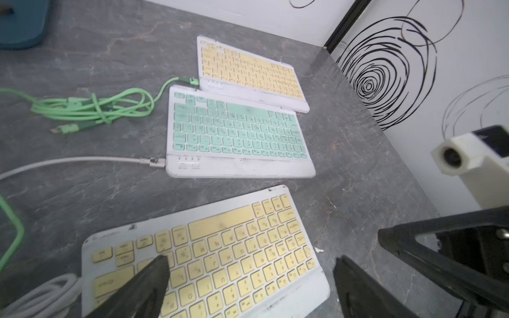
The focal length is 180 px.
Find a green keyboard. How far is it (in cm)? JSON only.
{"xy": [216, 126], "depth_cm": 28.0}
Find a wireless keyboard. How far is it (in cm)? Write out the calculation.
Pixel: (236, 246)
Edges: (82, 251), (313, 251)
Size in pixels = 313 - 82 = 231 px
Physical size: about 25.8 cm
Depth = focal length * physical size / size in pixels = 180 * 25.8 / 231 = 20.1 cm
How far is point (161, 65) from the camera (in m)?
0.297
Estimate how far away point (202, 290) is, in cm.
18.1
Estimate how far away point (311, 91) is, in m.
0.457
